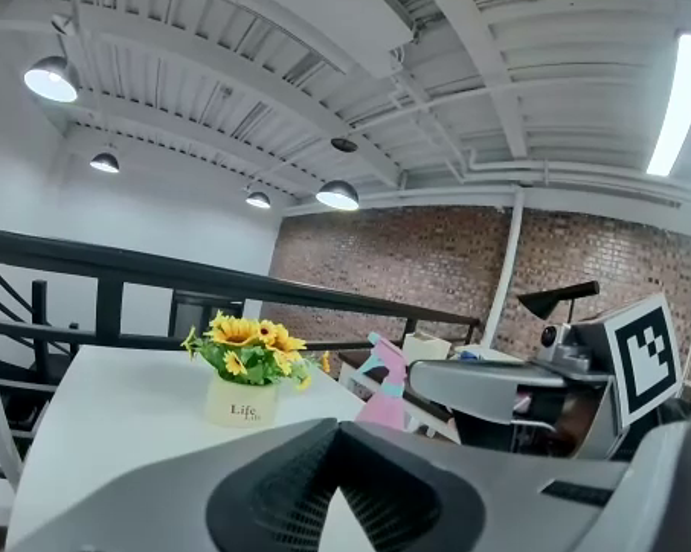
Q1. What's the distance to the surface at (334,237) from the camera position, in m? A rough figure will do. Answer in JSON.
A1. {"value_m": 4.6}

Q2. Compute the depth of the surface at (279,258) in camera coordinates. (in m) A rough figure will do. Answer in JSON.
A2. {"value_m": 5.5}

Q3. Measured from the camera, is the surface at (295,215) farther than the surface at (176,218)? Answer in JSON.
A3. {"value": true}

Q4. Say the depth of the surface at (464,292). (in m) A rough figure will do. Answer in JSON.
A4. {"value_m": 3.0}

Q5. How far away from the viewer does the surface at (470,339) sit, in m? A rough figure will do. Answer in JSON.
A5. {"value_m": 2.8}

Q6. So how far away from us is the surface at (507,301) in this picture, in m? A rough figure will do. Answer in JSON.
A6. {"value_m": 2.7}

